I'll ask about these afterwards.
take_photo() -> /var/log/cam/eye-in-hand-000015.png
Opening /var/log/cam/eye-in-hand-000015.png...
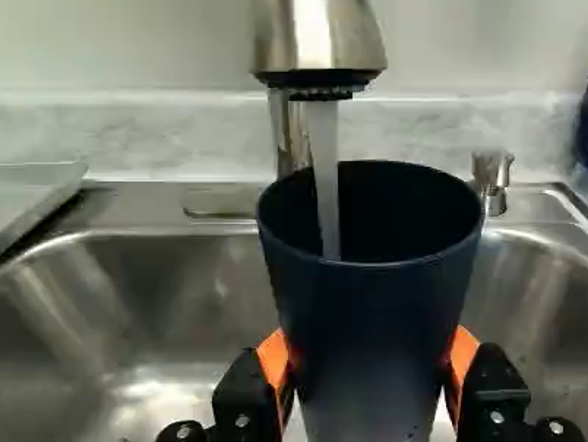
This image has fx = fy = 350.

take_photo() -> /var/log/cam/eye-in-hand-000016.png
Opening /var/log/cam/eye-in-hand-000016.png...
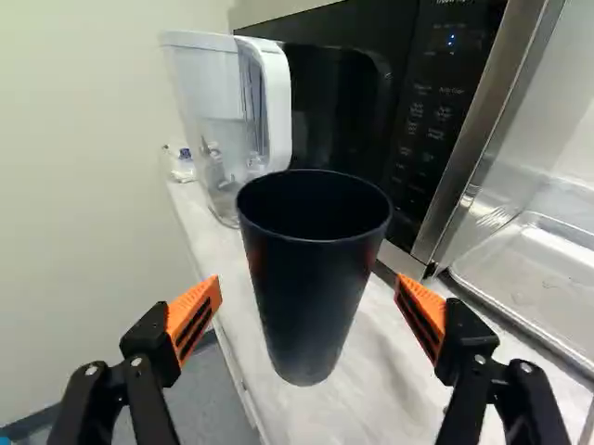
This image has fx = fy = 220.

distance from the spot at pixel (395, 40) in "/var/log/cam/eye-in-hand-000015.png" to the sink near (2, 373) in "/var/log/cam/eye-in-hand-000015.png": 463mm
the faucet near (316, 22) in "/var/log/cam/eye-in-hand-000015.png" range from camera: 124mm
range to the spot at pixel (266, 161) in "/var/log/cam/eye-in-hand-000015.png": 437mm
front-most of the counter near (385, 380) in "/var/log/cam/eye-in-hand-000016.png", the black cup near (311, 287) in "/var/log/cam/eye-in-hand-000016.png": the black cup
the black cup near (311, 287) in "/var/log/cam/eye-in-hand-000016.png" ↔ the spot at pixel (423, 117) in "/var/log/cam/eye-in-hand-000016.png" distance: 181mm
